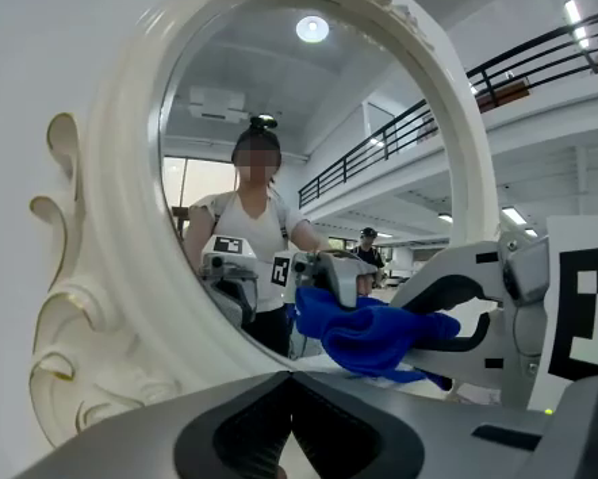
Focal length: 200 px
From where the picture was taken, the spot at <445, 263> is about 128 mm away.
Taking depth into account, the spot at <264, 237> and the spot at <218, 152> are 6279 mm apart.
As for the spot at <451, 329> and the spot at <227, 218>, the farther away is the spot at <227, 218>.
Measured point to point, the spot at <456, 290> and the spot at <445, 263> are 21 mm apart.
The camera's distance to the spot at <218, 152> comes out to 5884 mm.
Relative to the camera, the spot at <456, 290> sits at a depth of 124 mm.
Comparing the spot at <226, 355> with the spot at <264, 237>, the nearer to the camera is the spot at <226, 355>.
